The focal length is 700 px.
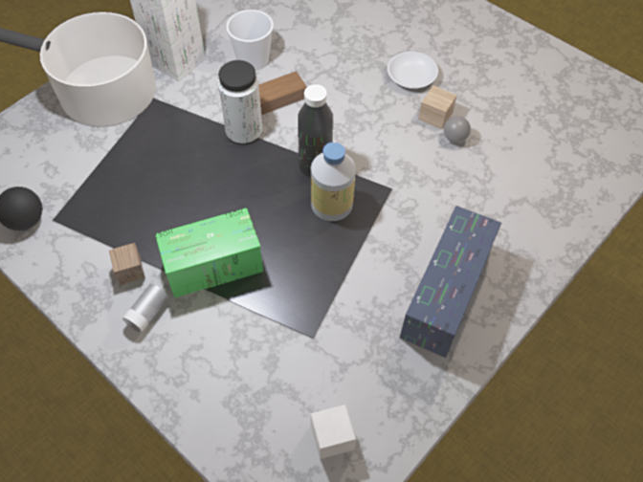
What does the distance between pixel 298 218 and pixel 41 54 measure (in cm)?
49.2

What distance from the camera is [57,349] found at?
1868mm

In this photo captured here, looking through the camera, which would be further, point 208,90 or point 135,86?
point 208,90

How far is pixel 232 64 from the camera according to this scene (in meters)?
1.044

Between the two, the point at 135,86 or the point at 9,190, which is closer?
the point at 9,190

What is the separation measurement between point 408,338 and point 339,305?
0.350ft

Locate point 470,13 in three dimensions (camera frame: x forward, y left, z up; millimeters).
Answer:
(1308, -276, 421)

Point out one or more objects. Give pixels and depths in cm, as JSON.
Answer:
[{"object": "jar", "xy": [240, 100], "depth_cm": 104.5}, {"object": "ball", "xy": [456, 129], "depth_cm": 110.8}, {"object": "bottle", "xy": [332, 183], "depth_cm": 97.8}, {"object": "block", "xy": [437, 107], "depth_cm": 112.4}]

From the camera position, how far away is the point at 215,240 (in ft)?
3.115

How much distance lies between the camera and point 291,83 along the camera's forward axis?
1169mm

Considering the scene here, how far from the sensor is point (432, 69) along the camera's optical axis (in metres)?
1.212

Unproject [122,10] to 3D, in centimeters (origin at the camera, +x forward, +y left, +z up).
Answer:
(259.9, 74.5, 86.8)

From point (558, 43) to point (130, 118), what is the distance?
76.5 cm

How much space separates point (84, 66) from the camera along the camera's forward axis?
121.8 cm

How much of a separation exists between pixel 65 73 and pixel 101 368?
0.555m

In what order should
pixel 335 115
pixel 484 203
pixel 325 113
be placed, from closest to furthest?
pixel 325 113 < pixel 484 203 < pixel 335 115

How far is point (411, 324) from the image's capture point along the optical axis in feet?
2.982

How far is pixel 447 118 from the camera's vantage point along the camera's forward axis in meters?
1.153
